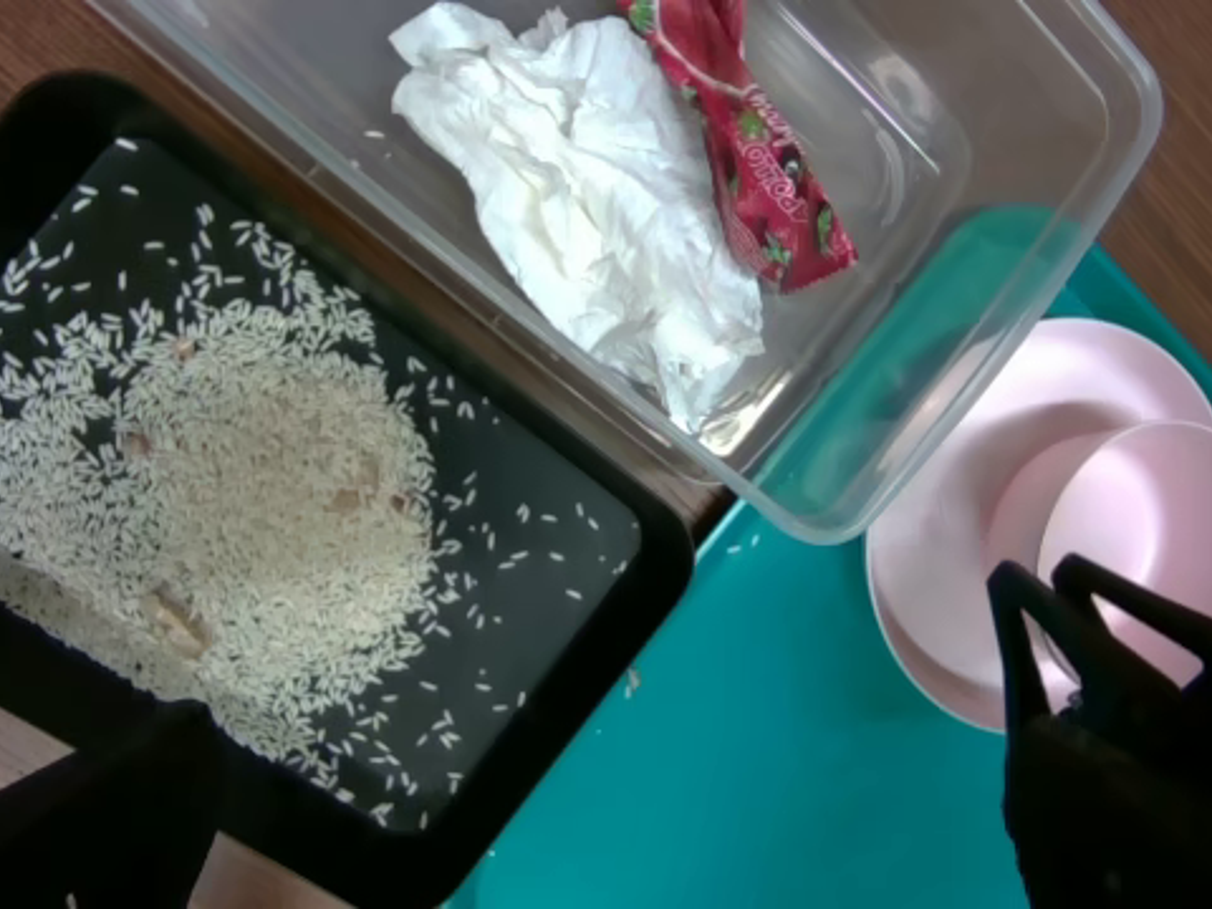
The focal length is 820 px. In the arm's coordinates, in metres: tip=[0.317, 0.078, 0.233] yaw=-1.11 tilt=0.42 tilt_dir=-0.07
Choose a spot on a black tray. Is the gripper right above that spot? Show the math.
Black tray: at (400, 867)
Where the gripper would land: (483, 483)
Error right in the picture ≈ -0.035 m
Error up in the picture ≈ -0.156 m
Picture right, in the arm's axes = (cos(yaw), sin(yaw)) = (cos(-1.11), sin(-1.11)) = (0.445, -0.896)
Picture up, in the arm's axes = (-sin(yaw), cos(yaw)) = (0.896, 0.445)
Move = error right × picture right + error up × picture up = -0.035 × (0.445, -0.896) + (-0.156) × (0.896, 0.445) = (-0.155, -0.038) m
Target = tip + move = (0.317, 0.078) + (-0.155, -0.038) = (0.162, 0.040) m
Length of the move = √((-0.155)² + (-0.038)²) = 0.160 m
Lined up (within 0.02 m)? 0.160 ≥ 0.02, so no
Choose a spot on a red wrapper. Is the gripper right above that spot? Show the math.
Red wrapper: at (794, 248)
Where the gripper would land: (483, 483)
Error right in the picture ≈ 0.104 m
Error up in the picture ≈ 0.088 m
Picture right, in the arm's axes = (cos(yaw), sin(yaw)) = (cos(-1.11), sin(-1.11)) = (0.445, -0.896)
Picture up, in the arm's axes = (-sin(yaw), cos(yaw)) = (0.896, 0.445)
Move = error right × picture right + error up × picture up = 0.104 × (0.445, -0.896) + 0.088 × (0.896, 0.445) = (0.125, -0.054) m
Target = tip + move = (0.317, 0.078) + (0.125, -0.054) = (0.442, 0.024) m
Length of the move = √(0.125² + (-0.054)²) = 0.136 m
Lined up (within 0.02 m)? 0.136 ≥ 0.02, so no
